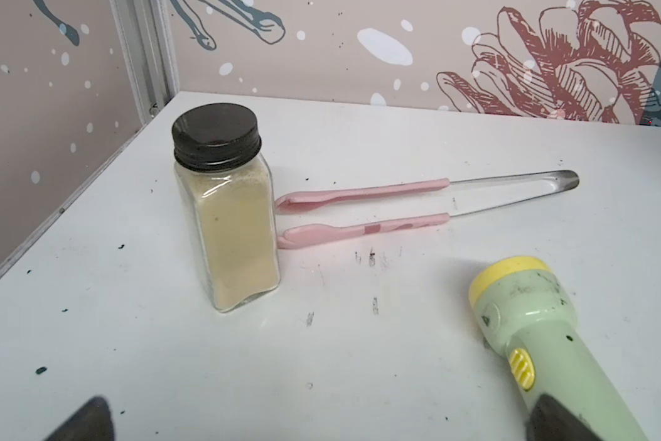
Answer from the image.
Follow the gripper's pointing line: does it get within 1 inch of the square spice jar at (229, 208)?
nope
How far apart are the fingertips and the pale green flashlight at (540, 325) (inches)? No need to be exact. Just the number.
6
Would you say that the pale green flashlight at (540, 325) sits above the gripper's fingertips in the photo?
yep
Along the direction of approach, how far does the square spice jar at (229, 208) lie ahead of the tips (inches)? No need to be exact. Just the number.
5
